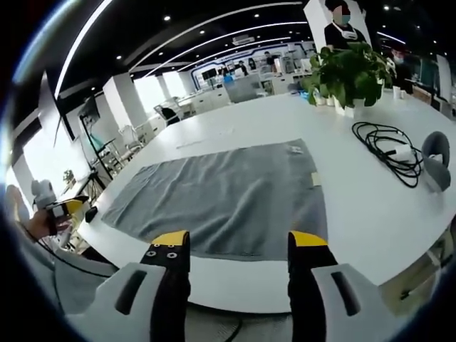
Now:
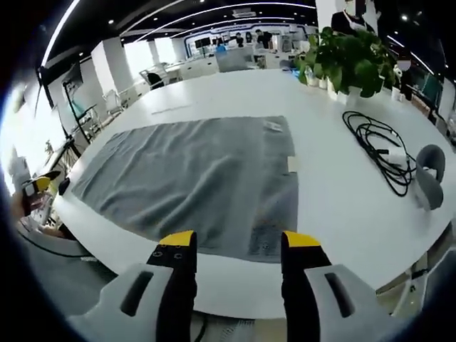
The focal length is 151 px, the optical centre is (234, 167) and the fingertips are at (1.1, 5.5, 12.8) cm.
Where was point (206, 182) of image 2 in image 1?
[246, 203]
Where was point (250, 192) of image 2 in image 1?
[283, 207]
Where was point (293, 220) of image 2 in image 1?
[323, 226]
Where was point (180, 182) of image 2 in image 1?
[221, 205]
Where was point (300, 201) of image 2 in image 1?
[327, 210]
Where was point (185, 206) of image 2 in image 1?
[230, 224]
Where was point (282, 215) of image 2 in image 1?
[312, 223]
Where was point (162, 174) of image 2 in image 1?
[198, 201]
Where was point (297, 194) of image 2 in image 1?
[324, 203]
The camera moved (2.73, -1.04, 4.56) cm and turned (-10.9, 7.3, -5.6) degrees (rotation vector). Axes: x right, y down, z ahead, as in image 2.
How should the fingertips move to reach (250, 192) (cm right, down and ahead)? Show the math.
Match in image 1: (283, 207)
Lens distortion: too large to triangulate
Estimated depth ≈ 22.9 cm
Right of the camera = (x − centre x) × depth ÷ focal length = (250 − 234) × 22.9 ÷ 151 = 2.4 cm
Down from the camera = (y − centre y) × depth ÷ focal length = (192 − 167) × 22.9 ÷ 151 = 3.8 cm
Offset = (right, down, depth) − fingertips = (2.4, 3.8, 22.9) − (1.1, 5.5, 12.8) = (1.3, -1.7, 10.1) cm
Between the fingers? no
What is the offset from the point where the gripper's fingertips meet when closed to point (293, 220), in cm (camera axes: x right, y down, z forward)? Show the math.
Match in image 1: (323, 226)
Lens distortion: too large to triangulate
Estimated depth ≈ 18.7 cm
Right of the camera ≈ 8.1 cm
Down from the camera ≈ 7.3 cm
Offset = (right, down, depth) − fingertips = (8.1, 7.3, 18.7) − (1.1, 5.5, 12.8) = (7.0, 1.8, 5.9) cm
Between the fingers? no
